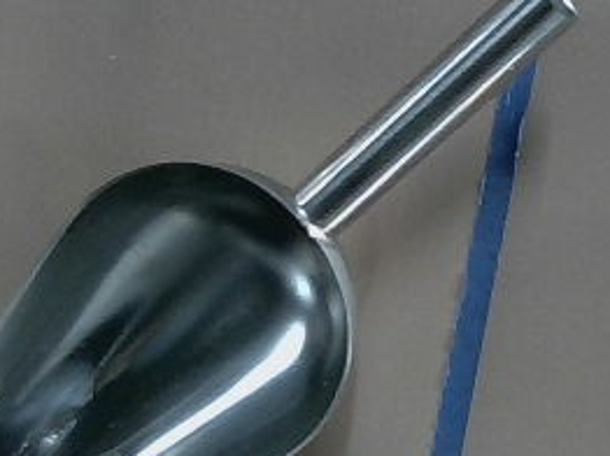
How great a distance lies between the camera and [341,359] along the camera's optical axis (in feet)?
1.05

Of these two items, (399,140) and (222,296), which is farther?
(222,296)

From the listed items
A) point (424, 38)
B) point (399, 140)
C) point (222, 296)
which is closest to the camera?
point (399, 140)

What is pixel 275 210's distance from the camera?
31.3cm

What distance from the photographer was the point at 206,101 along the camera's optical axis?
0.36 m

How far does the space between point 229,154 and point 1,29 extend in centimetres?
8.9

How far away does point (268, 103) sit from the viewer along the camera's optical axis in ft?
1.18

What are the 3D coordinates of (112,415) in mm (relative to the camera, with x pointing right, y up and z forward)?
(-60, -59, 341)

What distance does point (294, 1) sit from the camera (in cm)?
35.7

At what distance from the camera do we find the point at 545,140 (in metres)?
0.34

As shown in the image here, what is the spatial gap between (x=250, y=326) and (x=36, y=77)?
0.384 ft

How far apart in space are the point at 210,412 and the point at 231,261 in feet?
0.16

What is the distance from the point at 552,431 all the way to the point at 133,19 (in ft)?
0.64

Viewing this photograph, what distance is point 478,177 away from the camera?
0.35 metres

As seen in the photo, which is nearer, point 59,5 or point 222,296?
point 222,296

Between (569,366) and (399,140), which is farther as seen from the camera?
(569,366)

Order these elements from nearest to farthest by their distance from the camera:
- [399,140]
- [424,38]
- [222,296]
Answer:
[399,140], [222,296], [424,38]

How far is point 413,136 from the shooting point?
0.30 metres

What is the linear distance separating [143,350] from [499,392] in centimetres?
11.6

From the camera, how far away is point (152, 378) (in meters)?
0.34

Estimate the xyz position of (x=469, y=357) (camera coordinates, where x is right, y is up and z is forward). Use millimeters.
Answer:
(54, -42, 350)

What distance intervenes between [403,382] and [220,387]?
0.205ft

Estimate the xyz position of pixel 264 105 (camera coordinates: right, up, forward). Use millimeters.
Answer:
(-13, 40, 359)
